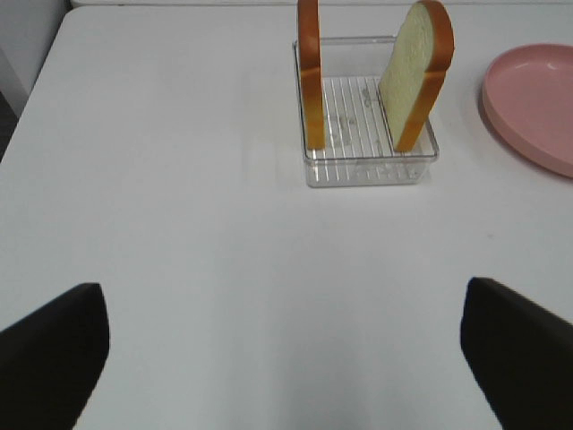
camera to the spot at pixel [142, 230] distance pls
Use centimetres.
Approximately 43.4 cm
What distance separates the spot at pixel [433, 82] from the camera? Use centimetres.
Approximately 41.8 cm
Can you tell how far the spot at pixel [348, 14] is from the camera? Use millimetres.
Approximately 650 mm
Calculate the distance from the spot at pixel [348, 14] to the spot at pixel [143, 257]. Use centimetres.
Approximately 45.7 cm
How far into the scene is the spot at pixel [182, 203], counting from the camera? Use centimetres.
Approximately 45.3 cm
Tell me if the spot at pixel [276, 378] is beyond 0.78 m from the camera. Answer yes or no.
No
